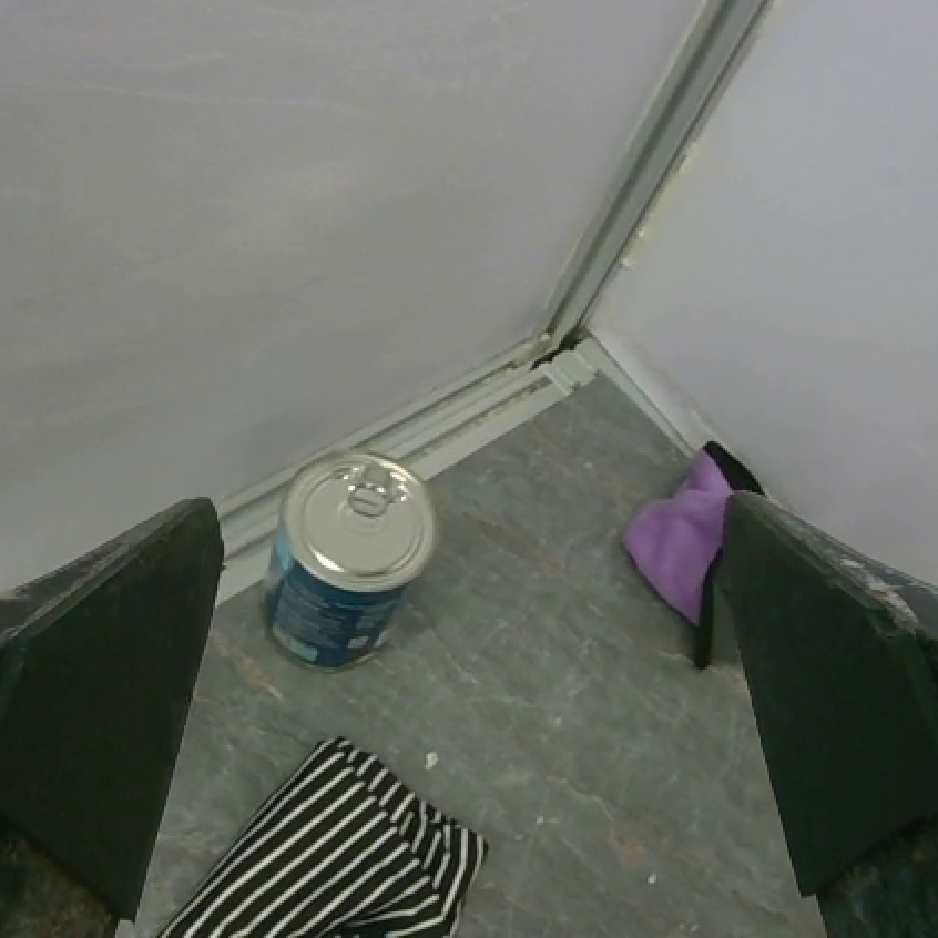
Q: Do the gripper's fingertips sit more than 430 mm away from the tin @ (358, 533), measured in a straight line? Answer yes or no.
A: no
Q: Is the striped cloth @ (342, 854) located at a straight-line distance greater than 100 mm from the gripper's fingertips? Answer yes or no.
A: yes
